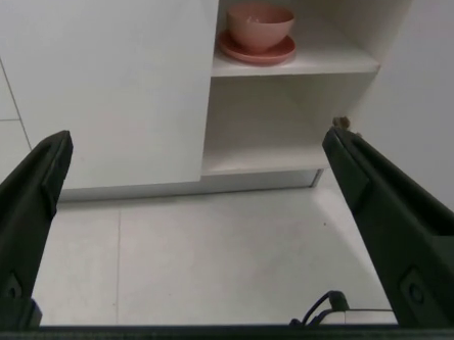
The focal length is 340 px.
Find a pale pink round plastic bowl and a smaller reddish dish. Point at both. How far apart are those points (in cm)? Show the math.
Pale pink round plastic bowl: at (263, 25), depth ≈ 66.0 cm
Smaller reddish dish: at (281, 52), depth ≈ 70.0 cm
Offset in the image plane ≈ 6.4 cm
Depth offset = 70.0 − 66.0 = 4.0 cm
Total distance = √(offset in the image plane² + depth offset²) = √(6.4² + 4.0²) = 7.5 cm
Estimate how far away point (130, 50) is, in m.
0.599
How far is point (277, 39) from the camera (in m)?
0.693
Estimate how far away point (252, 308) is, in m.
0.723
